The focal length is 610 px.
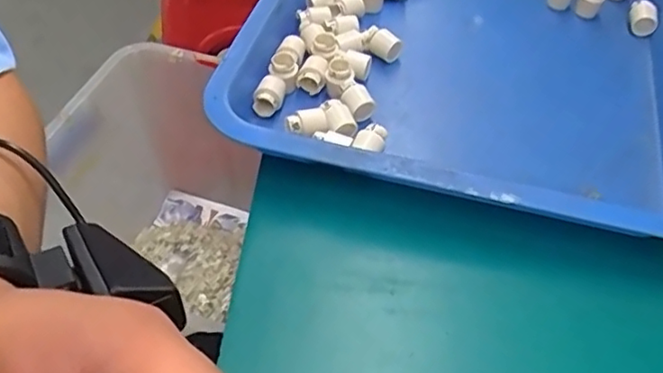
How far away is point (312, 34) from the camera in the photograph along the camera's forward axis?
485mm

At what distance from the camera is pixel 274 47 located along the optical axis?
48.3cm

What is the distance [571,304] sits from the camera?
1.181 feet

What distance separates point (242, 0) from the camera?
118.1cm

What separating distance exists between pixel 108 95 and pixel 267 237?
2.982ft

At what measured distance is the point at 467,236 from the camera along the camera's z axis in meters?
0.404

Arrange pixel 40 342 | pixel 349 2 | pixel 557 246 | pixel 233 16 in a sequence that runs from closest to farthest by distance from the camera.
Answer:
pixel 40 342, pixel 557 246, pixel 349 2, pixel 233 16

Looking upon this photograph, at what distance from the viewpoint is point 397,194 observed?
421 millimetres

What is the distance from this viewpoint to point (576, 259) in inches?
15.08

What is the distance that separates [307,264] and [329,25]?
0.703 ft

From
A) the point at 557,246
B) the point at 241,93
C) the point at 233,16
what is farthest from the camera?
the point at 233,16

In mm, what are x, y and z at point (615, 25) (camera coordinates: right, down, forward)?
(254, -144, 548)

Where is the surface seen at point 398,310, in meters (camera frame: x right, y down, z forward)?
(0.039, 0.072, 0.354)

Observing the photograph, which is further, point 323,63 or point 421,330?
point 323,63

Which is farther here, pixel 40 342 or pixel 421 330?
pixel 421 330

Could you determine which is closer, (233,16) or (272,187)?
(272,187)

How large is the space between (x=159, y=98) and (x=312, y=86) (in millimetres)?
764

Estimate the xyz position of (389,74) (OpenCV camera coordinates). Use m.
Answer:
(0.047, -0.090, 0.492)

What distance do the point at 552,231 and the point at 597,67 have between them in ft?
0.699

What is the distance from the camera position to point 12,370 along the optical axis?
133 millimetres

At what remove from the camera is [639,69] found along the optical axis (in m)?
0.493

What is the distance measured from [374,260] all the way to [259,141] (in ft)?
0.343

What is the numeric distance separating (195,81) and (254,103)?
69.9cm
